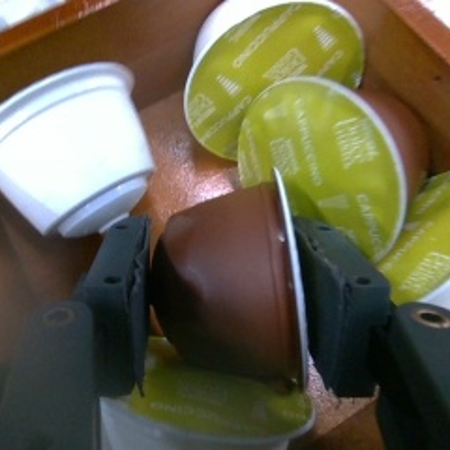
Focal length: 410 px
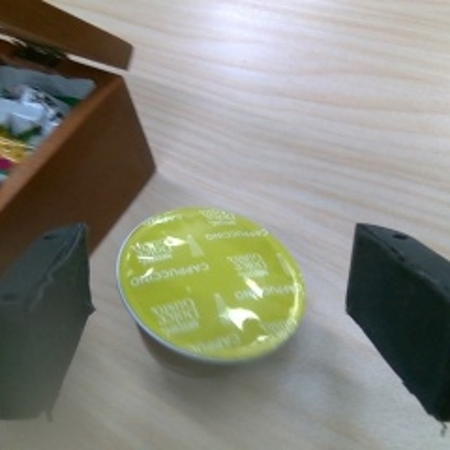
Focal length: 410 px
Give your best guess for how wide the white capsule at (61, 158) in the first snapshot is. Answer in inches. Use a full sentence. From the image, the width of the white capsule at (61, 158) in the first snapshot is estimated at 1.8 in.
